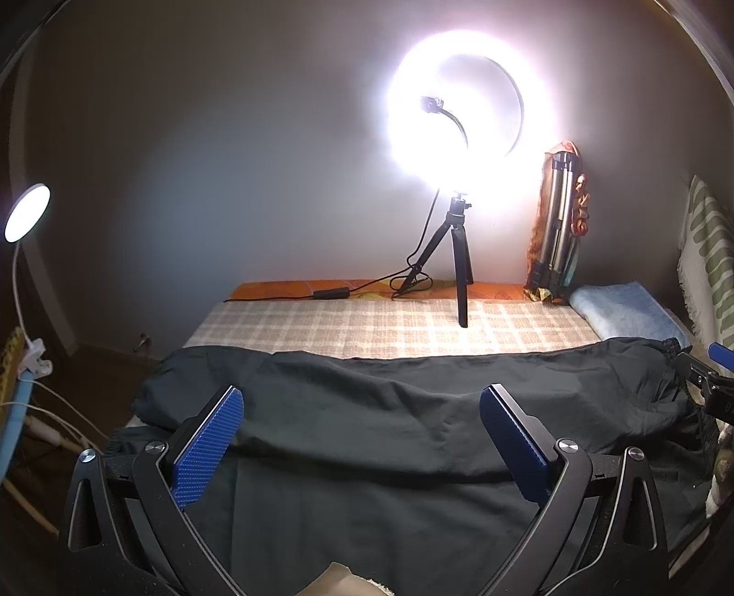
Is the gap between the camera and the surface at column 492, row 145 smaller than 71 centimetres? yep
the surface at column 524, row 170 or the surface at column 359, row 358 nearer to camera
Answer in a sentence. The surface at column 359, row 358 sits closer.
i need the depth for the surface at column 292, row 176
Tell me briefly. Roughly 47.0 centimetres.
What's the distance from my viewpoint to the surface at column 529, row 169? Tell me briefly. Approximately 41.9 centimetres.
